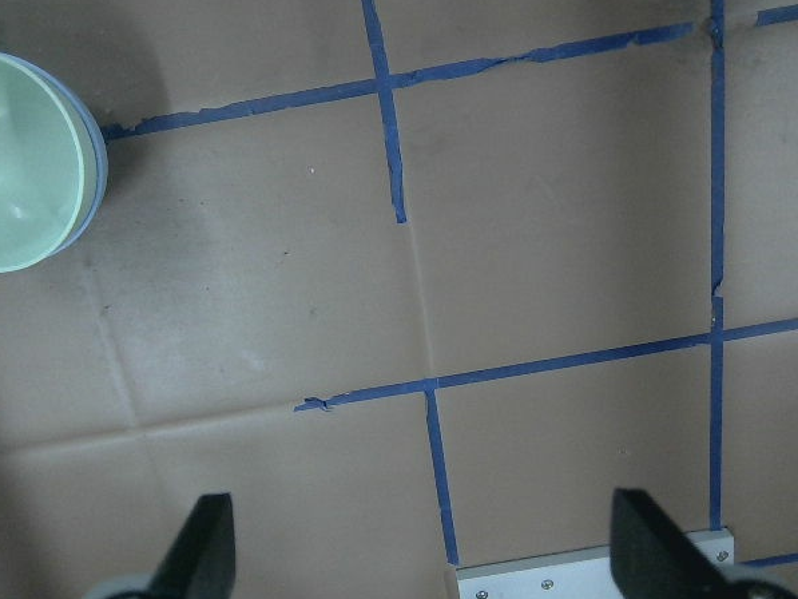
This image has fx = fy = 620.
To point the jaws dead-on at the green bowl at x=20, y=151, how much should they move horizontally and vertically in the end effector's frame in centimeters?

Left by 26.2 cm and up by 12.4 cm

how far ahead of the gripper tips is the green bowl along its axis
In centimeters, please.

28.8 cm

